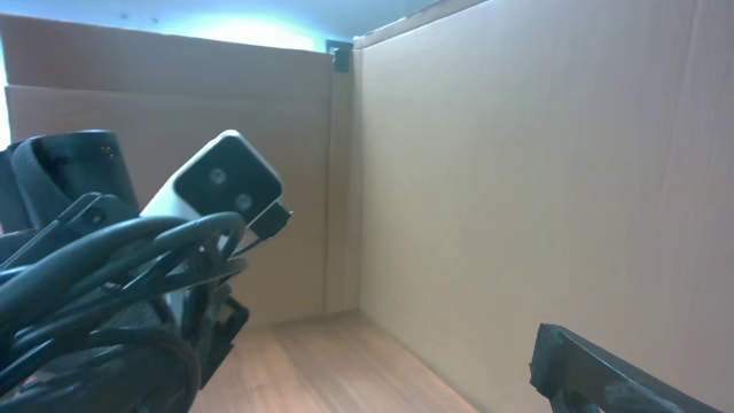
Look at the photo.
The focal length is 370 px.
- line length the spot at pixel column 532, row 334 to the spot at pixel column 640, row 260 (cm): 21.6
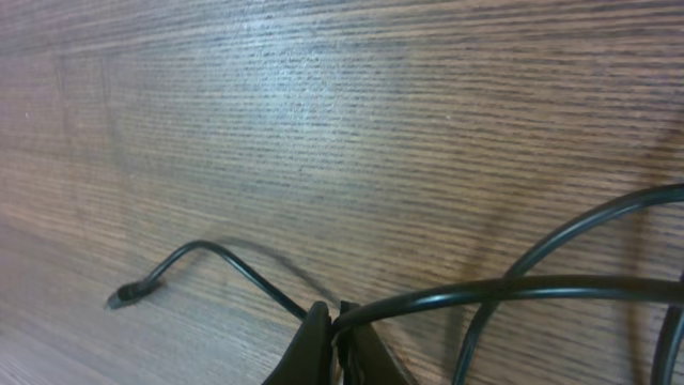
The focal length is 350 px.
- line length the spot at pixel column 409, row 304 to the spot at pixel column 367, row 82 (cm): 6.8
